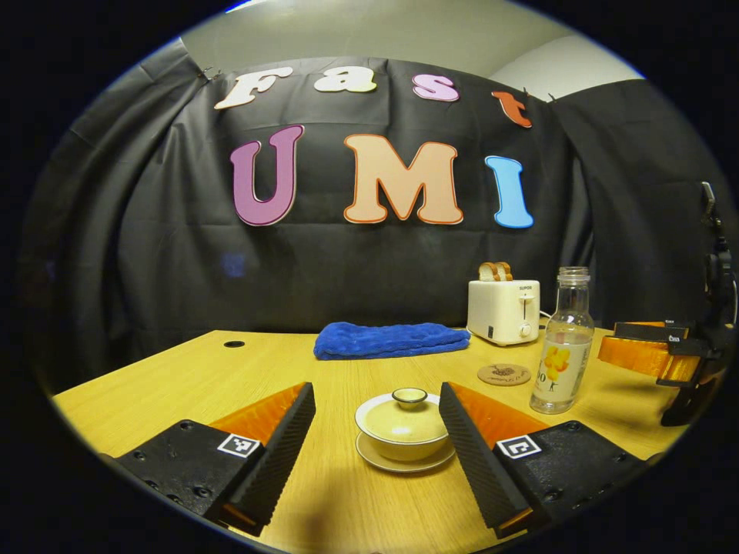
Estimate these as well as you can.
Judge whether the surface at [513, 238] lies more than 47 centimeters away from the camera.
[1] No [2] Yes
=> [2] Yes
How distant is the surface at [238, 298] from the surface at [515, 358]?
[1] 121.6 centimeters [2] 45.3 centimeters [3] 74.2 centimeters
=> [3] 74.2 centimeters
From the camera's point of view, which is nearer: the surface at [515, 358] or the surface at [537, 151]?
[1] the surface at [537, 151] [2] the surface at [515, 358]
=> [2] the surface at [515, 358]
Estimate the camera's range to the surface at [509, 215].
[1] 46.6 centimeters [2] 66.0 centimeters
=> [2] 66.0 centimeters
